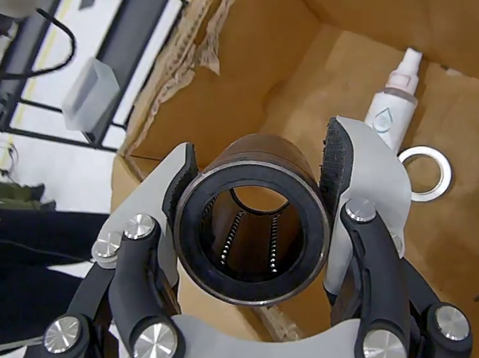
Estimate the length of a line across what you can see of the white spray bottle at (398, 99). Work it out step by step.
Actual size ~ 3.6 cm
Edge pixels: (378, 91), (416, 107)
Size in pixels = sqrt((416 - 378)**2 + (107 - 91)**2) = 41 px
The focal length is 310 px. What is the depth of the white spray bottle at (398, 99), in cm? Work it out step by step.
Distance = focal length * actual size / size in pixels = 310 * 3.6 / 41 = 27.2 cm
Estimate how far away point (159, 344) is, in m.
0.057
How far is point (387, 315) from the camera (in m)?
0.064
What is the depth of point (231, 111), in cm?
33.9
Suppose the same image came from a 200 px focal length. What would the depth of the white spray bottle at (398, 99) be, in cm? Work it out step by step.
Distance = focal length * actual size / size in pixels = 200 * 3.6 / 41 = 17.6 cm
